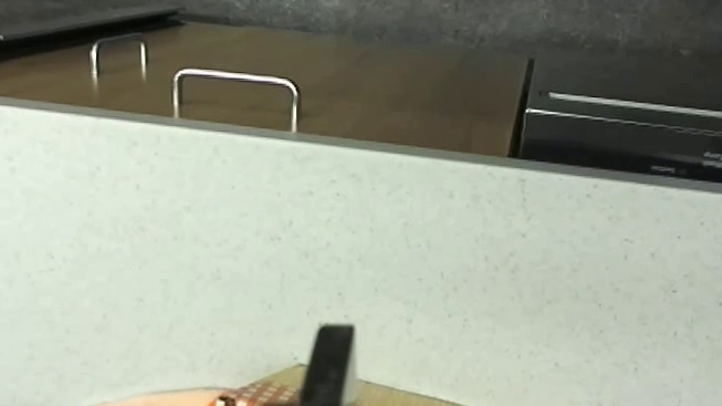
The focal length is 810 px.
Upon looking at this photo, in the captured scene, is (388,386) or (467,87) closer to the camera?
(388,386)

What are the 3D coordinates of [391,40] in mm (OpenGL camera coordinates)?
(55, 281, -1425)

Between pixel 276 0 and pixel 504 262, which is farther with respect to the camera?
pixel 276 0

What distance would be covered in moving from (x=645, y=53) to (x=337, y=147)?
0.920 meters

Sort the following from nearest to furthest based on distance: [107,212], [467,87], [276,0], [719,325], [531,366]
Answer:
[719,325] < [531,366] < [107,212] < [467,87] < [276,0]

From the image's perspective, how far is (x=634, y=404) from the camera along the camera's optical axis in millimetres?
559

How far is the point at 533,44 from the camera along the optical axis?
1.361 meters

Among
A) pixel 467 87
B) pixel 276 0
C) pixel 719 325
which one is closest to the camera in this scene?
pixel 719 325

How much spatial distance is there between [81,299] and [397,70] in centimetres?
49.7

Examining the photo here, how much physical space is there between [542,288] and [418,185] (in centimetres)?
11.1

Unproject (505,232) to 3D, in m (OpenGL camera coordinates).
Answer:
(0.099, -0.020, -0.547)

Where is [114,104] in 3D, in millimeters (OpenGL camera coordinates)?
(-210, 84, -718)

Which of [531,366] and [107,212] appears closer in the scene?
[531,366]

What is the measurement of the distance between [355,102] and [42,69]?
348 mm

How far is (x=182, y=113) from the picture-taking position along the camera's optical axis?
27.27 inches

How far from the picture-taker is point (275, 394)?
0.569m

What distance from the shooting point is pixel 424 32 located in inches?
55.40

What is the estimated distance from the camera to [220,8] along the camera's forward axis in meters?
1.503

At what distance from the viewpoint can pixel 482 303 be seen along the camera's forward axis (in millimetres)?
566

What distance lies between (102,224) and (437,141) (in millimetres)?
261

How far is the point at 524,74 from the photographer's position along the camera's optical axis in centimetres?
105.5

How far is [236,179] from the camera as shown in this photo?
586mm

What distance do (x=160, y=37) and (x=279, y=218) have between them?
2.194 ft
